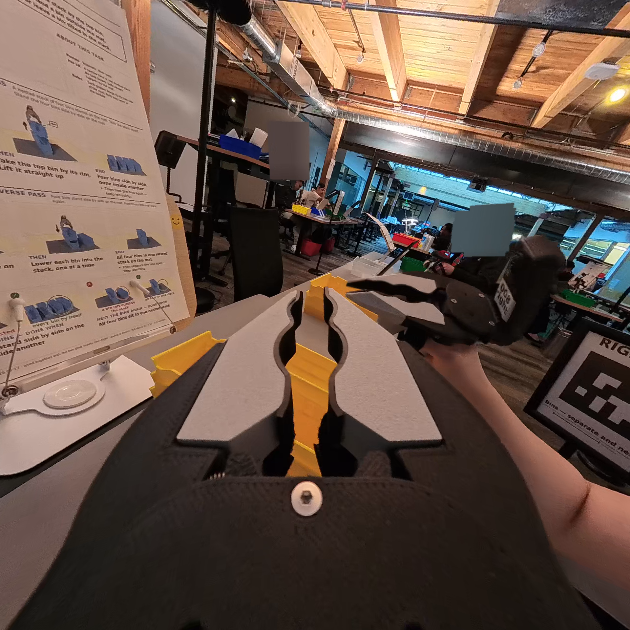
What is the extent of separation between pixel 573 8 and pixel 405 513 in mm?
3076

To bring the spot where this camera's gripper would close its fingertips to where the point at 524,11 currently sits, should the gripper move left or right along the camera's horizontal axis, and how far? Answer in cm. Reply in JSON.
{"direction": "right", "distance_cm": 144.5}

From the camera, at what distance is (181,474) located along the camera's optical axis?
0.058 meters

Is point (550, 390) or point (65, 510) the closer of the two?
point (65, 510)

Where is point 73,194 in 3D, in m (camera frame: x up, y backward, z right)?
(0.143, -0.315, -0.287)

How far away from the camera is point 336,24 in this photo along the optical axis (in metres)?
4.006

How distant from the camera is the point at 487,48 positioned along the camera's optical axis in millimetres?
3043

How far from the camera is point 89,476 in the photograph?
339 millimetres

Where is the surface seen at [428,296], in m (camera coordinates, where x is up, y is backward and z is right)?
(0.020, -0.294, 0.126)

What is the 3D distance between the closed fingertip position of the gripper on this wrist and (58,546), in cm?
39.0

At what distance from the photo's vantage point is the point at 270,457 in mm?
333

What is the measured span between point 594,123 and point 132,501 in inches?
285.37

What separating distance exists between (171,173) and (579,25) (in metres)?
5.077

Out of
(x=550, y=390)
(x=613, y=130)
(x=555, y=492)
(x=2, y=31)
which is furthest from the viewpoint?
(x=613, y=130)

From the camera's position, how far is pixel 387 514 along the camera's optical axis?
0.158 ft

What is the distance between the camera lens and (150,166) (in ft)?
1.306

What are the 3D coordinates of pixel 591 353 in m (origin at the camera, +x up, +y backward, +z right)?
(-0.095, -0.656, 0.686)

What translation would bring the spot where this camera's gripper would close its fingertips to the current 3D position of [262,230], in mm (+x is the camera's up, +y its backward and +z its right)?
(382, -1092, -246)

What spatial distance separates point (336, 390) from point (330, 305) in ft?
0.164

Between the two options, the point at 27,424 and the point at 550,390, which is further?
the point at 550,390

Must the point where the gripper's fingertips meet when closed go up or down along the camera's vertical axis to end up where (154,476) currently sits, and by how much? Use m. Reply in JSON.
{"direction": "down", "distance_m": 0.049}

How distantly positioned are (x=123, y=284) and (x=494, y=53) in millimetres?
5532

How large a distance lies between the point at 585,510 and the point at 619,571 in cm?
5.9

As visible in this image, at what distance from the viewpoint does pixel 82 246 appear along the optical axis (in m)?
0.326

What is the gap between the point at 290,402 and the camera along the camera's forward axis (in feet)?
0.256

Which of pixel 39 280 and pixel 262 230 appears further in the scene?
pixel 262 230

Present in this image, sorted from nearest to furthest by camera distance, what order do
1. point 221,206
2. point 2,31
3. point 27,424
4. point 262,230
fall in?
point 2,31, point 27,424, point 262,230, point 221,206
